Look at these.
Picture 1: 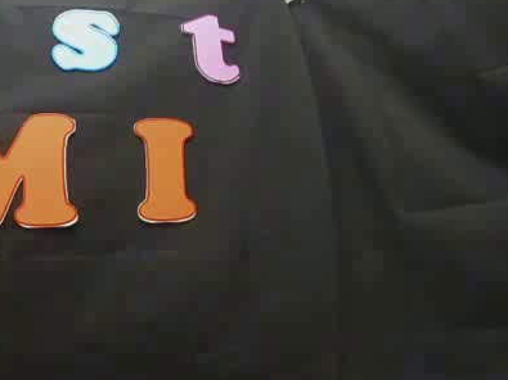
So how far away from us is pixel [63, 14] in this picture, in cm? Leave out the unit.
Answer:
111.2
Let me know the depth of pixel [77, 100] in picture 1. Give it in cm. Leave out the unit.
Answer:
107.4
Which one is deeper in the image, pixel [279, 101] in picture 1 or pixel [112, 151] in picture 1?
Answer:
pixel [279, 101] in picture 1
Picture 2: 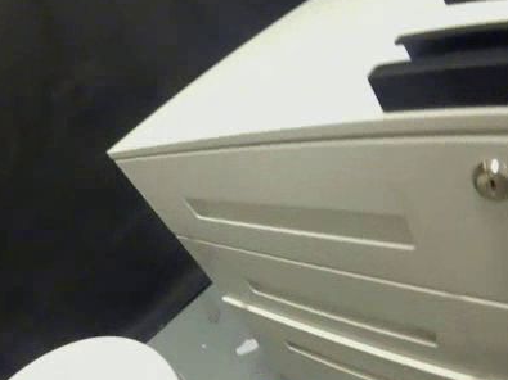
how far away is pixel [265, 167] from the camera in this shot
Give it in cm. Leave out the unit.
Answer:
27.1
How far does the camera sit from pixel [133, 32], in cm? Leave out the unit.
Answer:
105.5
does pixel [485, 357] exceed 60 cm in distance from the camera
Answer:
no
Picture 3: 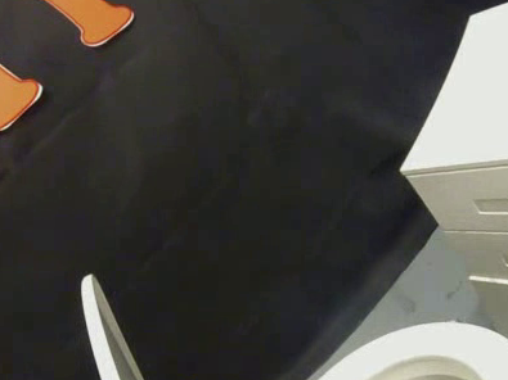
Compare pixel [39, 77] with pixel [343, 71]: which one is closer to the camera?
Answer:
pixel [39, 77]
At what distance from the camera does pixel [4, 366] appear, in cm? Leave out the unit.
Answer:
84.8
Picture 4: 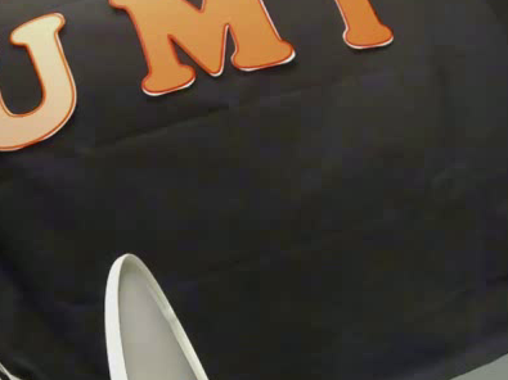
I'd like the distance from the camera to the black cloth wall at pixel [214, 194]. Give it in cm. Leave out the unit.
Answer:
104.1
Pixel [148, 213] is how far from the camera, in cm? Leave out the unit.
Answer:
102.2
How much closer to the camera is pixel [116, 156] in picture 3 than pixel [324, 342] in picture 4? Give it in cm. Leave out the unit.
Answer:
20.0
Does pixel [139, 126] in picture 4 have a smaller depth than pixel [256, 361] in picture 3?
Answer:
yes
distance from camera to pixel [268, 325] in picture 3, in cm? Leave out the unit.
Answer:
119.5
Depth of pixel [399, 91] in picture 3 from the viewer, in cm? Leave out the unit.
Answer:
133.4
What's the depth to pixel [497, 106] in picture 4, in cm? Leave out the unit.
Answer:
118.4
